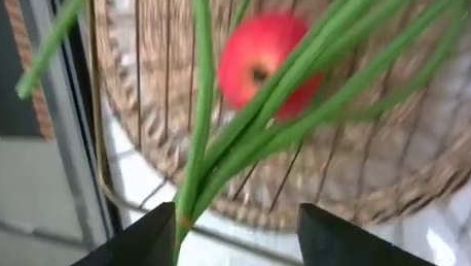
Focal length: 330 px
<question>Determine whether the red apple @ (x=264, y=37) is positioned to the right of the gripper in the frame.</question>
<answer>yes</answer>
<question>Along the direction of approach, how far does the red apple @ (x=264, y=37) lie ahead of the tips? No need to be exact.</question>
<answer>0.12 metres</answer>
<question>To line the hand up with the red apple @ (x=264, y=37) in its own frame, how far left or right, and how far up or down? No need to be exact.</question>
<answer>right by 0.02 metres / up by 0.06 metres</answer>
